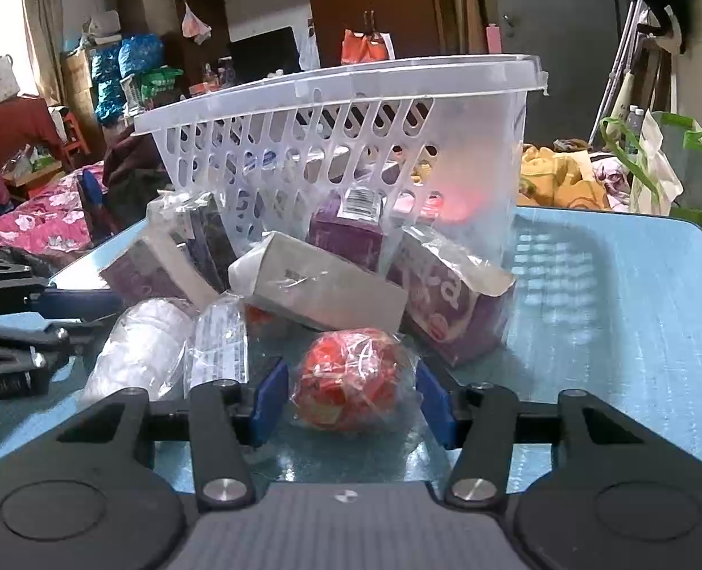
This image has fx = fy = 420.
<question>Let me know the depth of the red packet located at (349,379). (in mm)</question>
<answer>127 mm</answer>
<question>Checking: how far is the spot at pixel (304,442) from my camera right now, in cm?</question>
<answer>16.8 cm</answer>
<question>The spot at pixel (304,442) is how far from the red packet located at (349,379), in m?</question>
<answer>0.058 m</answer>
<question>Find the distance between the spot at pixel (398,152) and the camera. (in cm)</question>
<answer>20.8 cm</answer>
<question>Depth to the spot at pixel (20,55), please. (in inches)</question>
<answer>93.0 in</answer>
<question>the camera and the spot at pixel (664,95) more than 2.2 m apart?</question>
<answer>No</answer>
